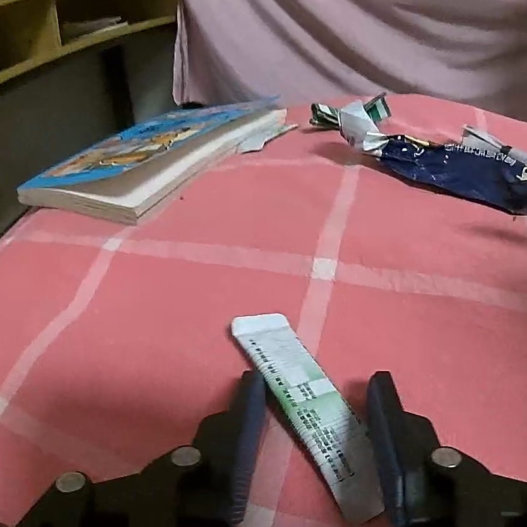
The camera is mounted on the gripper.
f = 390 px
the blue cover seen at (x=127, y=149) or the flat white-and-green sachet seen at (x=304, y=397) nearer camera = flat white-and-green sachet
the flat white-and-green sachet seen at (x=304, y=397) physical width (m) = 0.018
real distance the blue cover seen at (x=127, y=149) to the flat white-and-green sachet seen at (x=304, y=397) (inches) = 8.8
